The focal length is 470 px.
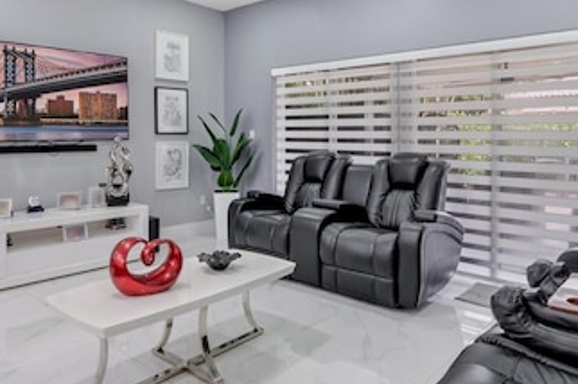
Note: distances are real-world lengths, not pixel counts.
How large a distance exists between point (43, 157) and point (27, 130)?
0.30 m

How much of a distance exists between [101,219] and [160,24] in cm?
236

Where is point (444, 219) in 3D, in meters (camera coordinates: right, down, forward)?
(1.18, 0.19, 3.67)

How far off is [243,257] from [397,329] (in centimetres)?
112

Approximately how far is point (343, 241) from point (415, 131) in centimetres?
147

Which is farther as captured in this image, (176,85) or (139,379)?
(176,85)

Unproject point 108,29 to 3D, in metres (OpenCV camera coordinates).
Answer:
(-1.95, -1.76, 4.85)

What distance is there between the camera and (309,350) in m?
2.92

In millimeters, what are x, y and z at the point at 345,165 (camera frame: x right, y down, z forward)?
(536, -273, 4483)

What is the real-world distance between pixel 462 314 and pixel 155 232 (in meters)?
2.99

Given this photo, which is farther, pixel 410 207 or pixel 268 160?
pixel 268 160

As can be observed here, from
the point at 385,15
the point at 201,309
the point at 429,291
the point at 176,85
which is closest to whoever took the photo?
the point at 201,309

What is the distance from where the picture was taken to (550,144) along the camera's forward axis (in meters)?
3.73

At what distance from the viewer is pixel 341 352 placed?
291 centimetres

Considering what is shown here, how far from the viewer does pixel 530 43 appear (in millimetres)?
3713

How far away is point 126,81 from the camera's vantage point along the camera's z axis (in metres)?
5.03

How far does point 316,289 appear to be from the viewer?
3990mm

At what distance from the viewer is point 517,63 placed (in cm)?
383

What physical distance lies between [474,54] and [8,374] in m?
4.08

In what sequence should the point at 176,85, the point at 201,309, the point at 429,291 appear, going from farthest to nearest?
the point at 176,85
the point at 429,291
the point at 201,309

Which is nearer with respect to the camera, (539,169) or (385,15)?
(539,169)

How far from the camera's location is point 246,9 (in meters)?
5.79

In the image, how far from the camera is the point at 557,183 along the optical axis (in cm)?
374
